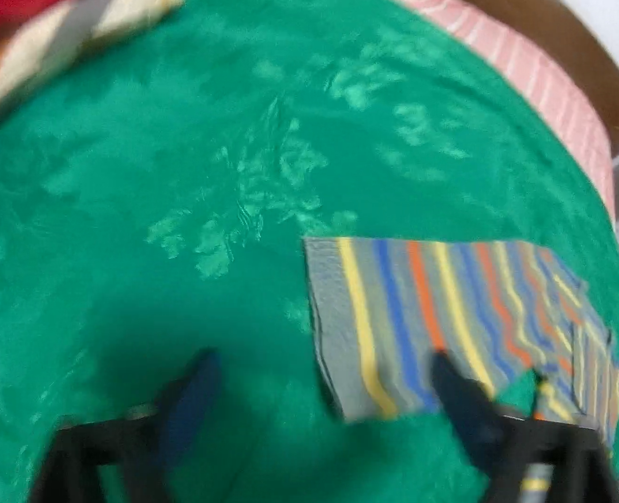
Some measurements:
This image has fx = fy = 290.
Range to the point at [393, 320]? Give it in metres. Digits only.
0.146
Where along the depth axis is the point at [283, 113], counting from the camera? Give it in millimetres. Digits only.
195
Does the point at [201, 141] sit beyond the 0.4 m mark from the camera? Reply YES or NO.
NO
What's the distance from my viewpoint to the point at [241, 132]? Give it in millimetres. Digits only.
176
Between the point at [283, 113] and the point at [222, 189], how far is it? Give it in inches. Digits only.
3.2
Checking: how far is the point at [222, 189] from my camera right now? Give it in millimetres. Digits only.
155
